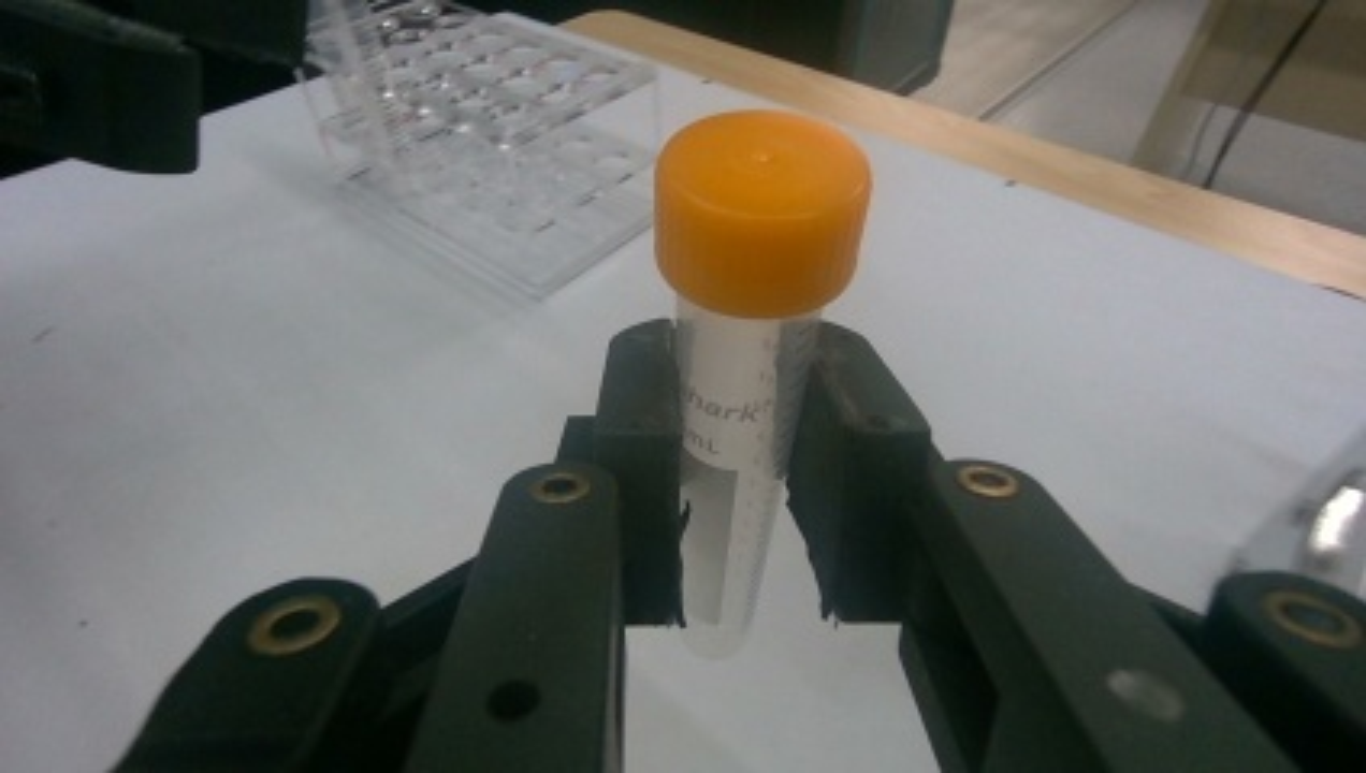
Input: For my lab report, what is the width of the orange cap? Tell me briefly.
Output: The true width of the orange cap is 1.8 cm.
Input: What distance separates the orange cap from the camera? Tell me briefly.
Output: The depth at the orange cap is 5.9 cm.
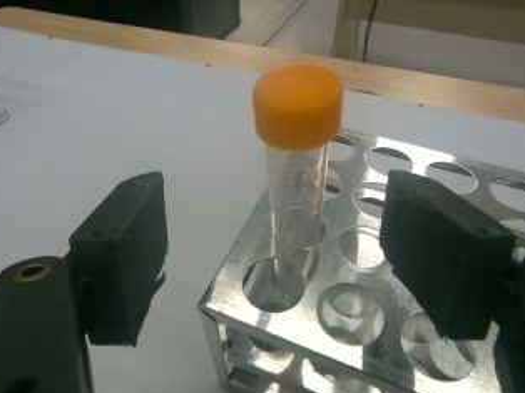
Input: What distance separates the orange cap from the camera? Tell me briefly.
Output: The depth at the orange cap is 8.2 cm.
